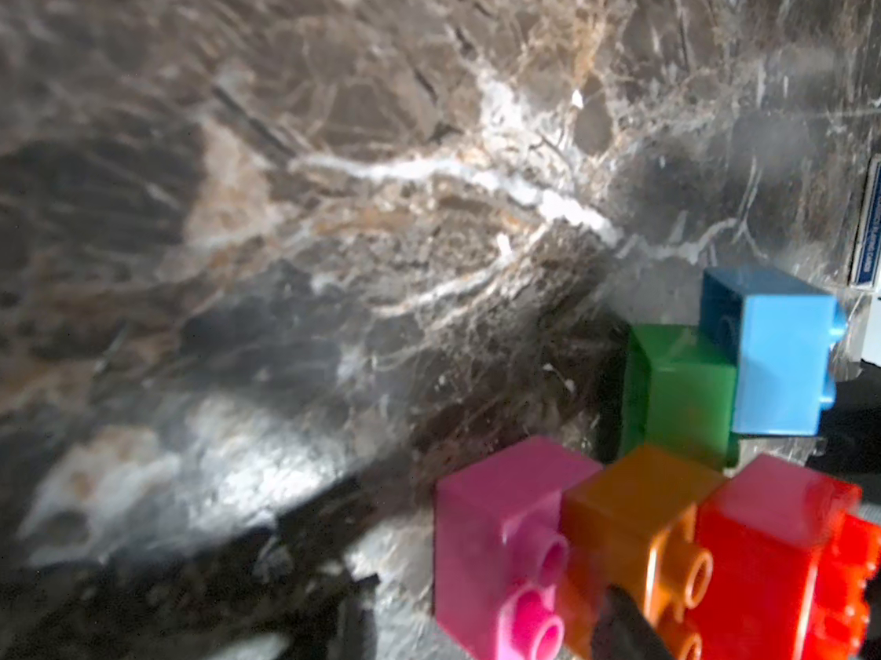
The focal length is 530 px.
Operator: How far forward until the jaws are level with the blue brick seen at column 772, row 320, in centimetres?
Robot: 4.2 centimetres
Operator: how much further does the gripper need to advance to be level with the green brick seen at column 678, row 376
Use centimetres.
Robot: 4.1 centimetres
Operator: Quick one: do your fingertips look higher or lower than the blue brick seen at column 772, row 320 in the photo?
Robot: lower
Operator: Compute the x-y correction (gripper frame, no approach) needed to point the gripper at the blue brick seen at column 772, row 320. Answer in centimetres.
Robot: right 6.6 centimetres / up 3.3 centimetres
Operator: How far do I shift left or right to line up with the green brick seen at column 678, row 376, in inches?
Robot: right 1.9 inches
